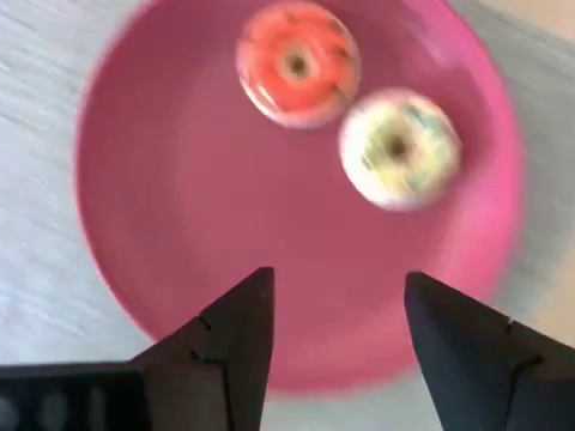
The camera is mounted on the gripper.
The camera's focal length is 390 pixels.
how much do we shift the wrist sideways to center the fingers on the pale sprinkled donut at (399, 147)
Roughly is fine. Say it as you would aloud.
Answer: right three centimetres
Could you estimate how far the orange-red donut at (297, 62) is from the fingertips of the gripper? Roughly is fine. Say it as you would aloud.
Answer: ten centimetres
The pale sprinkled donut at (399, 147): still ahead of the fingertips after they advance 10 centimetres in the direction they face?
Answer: nope
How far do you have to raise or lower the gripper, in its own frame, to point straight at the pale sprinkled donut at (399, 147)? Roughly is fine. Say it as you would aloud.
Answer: up three centimetres
